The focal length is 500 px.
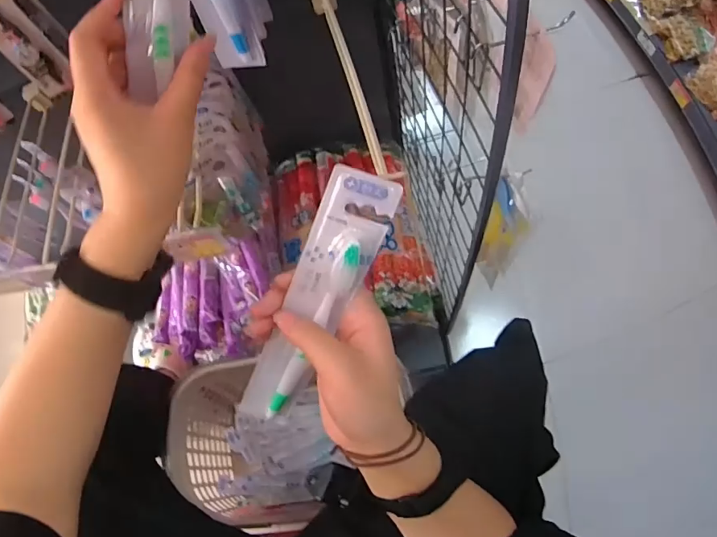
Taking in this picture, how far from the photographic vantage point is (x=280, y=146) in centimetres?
85.7

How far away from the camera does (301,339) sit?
11.48 inches

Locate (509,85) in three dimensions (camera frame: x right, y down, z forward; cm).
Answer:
(10.6, -11.5, 30.5)

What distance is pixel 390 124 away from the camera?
32.59 inches

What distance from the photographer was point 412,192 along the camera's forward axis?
818mm

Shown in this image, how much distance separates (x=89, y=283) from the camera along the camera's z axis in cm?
25.2

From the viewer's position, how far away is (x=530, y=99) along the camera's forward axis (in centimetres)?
40.2

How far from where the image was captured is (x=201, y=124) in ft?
1.55

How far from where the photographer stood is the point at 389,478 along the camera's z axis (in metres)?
0.32

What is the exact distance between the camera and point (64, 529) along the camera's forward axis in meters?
0.25

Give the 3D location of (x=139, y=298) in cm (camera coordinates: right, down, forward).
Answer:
(-13.3, 2.1, 28.4)

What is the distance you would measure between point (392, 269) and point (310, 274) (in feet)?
1.39

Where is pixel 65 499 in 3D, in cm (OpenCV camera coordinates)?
(-17.1, 15.7, 25.1)
